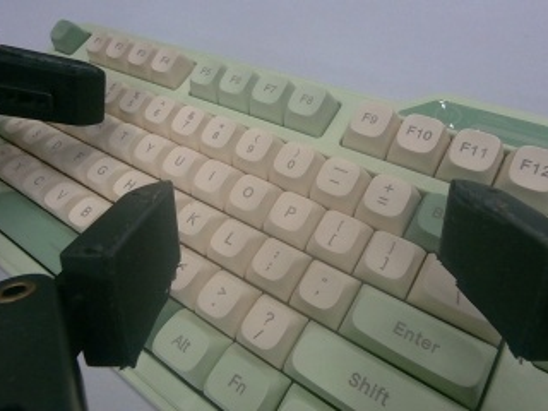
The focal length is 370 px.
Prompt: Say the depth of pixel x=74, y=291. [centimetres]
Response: 6.8

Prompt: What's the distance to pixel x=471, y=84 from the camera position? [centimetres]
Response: 18.8

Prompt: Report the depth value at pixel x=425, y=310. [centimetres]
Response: 11.0

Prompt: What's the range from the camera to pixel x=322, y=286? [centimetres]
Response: 11.8

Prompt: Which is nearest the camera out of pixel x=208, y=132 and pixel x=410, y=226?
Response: pixel x=410, y=226

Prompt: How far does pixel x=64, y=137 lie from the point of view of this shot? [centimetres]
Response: 18.8

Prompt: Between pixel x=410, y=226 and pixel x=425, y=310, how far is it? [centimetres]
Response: 2.7

